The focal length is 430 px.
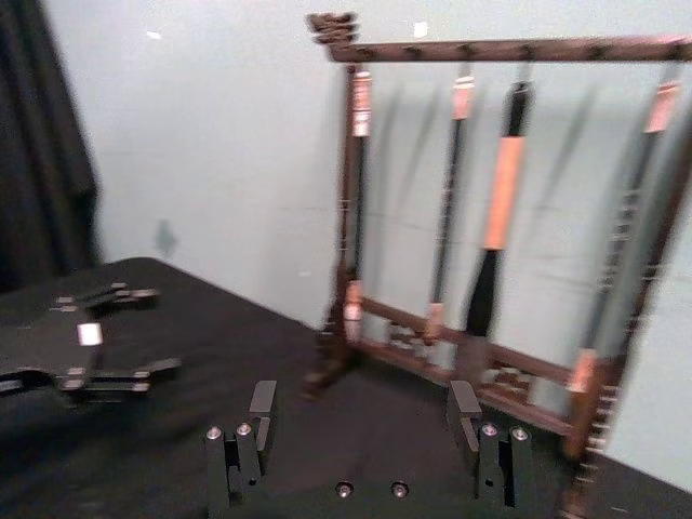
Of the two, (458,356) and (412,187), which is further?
(412,187)

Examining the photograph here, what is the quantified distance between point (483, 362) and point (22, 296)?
2.244 feet

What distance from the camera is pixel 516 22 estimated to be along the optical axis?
0.333 metres

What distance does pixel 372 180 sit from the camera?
45.7 centimetres

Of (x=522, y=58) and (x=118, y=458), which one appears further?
(x=118, y=458)

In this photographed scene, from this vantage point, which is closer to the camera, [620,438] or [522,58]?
[522,58]

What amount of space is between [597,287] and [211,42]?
52.7cm

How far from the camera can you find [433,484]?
14.02 inches

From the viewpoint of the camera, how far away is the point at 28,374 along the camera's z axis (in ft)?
0.945

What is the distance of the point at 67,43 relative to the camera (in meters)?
0.759

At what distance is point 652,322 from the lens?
0.334 m

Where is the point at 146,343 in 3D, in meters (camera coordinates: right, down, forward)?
(-0.251, 0.106, 0.539)

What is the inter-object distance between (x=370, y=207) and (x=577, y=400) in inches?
10.53

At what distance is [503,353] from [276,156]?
0.354m

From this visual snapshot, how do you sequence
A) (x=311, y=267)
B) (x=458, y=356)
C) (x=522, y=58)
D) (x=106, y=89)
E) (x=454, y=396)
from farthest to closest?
(x=106, y=89) > (x=311, y=267) > (x=458, y=356) > (x=522, y=58) > (x=454, y=396)

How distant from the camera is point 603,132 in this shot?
1.039ft

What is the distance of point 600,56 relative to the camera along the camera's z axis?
257mm

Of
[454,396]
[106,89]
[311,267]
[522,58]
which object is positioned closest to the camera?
[454,396]

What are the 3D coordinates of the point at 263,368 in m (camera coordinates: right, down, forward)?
(-0.094, 0.127, 0.498)

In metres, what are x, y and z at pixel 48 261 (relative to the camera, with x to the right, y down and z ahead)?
(-0.602, 0.003, 0.859)

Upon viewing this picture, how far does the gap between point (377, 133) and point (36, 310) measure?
551mm

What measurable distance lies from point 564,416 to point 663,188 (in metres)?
0.194

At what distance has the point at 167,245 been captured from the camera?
769 millimetres
